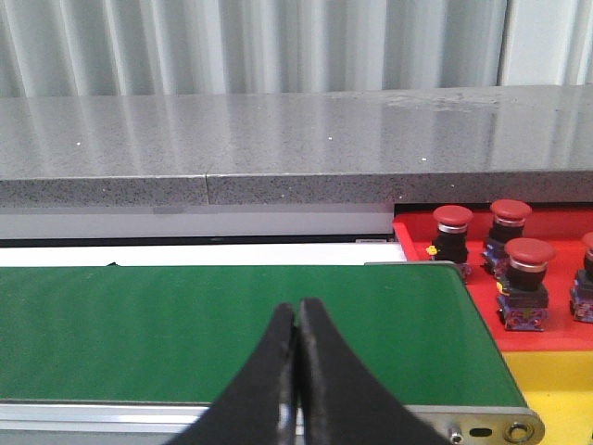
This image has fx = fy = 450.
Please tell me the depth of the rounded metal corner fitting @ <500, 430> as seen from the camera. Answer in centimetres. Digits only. 24
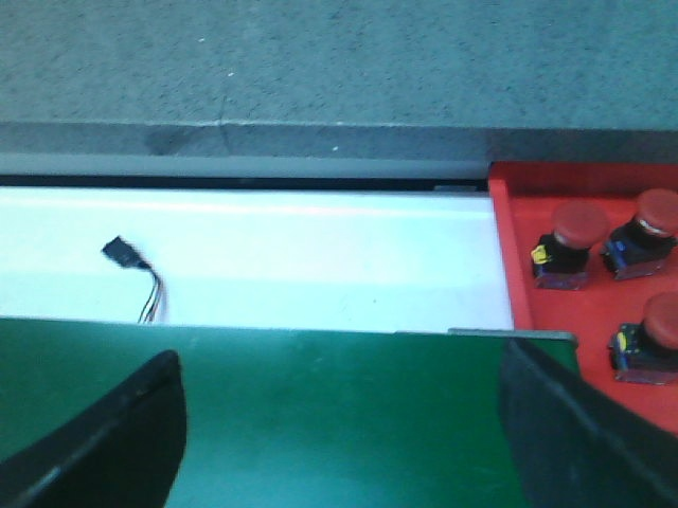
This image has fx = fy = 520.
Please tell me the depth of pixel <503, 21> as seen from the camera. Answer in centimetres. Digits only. 47
